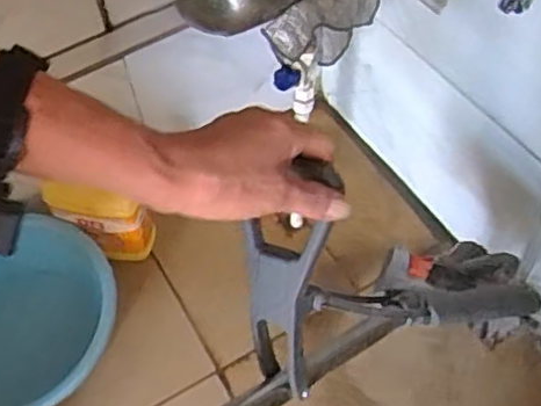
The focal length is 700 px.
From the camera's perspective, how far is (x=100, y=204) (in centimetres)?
100.1

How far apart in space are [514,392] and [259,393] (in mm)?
628

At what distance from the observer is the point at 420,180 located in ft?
3.846

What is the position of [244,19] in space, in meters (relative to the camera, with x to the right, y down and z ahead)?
(-0.033, -0.235, 0.885)

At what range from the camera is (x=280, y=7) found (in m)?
0.868

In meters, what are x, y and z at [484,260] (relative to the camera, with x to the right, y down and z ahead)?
(0.247, 0.066, 0.825)

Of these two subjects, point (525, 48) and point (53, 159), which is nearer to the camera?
point (53, 159)

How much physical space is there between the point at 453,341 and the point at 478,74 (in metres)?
0.406

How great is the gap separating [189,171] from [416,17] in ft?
2.149

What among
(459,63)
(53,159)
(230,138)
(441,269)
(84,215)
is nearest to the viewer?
(53,159)

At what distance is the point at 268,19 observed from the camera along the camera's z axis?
88.2cm

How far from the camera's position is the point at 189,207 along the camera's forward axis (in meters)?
0.388

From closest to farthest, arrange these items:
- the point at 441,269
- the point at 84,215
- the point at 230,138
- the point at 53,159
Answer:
1. the point at 53,159
2. the point at 230,138
3. the point at 441,269
4. the point at 84,215

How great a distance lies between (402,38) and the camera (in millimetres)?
999

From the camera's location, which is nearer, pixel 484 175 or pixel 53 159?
pixel 53 159

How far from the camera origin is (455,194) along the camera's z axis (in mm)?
1110

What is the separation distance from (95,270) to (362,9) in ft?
1.769

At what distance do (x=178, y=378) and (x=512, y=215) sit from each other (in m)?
0.549

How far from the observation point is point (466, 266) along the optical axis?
0.793m

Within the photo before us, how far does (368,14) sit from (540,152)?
0.936ft

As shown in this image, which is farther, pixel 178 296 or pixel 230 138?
pixel 178 296

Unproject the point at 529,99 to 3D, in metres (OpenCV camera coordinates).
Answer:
(0.317, -0.128, 0.865)

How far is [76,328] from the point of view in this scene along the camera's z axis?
1.047 metres
